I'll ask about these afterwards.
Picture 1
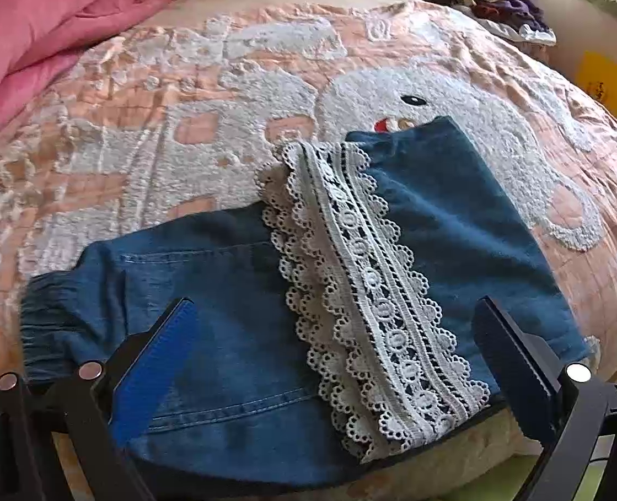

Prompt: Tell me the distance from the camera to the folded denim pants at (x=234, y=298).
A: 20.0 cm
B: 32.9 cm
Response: A: 20.0 cm

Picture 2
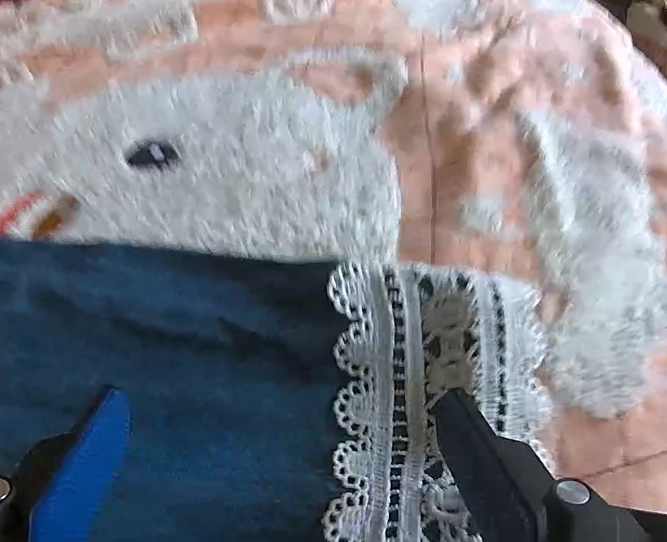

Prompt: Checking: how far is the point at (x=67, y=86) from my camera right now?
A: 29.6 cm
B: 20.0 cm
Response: A: 29.6 cm

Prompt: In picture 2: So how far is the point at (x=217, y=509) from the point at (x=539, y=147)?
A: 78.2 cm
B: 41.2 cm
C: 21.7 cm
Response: C: 21.7 cm

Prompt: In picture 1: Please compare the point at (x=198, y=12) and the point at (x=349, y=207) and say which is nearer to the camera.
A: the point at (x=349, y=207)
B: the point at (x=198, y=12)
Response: A: the point at (x=349, y=207)

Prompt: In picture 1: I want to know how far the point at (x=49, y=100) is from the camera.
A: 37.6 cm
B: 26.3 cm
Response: A: 37.6 cm

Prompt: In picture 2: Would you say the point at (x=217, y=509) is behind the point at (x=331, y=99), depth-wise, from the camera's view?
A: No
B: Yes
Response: A: No

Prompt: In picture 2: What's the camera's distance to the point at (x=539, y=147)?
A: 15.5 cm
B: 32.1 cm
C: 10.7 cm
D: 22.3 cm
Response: D: 22.3 cm

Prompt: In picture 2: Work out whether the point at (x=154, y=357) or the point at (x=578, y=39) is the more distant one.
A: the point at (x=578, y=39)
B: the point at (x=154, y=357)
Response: A: the point at (x=578, y=39)

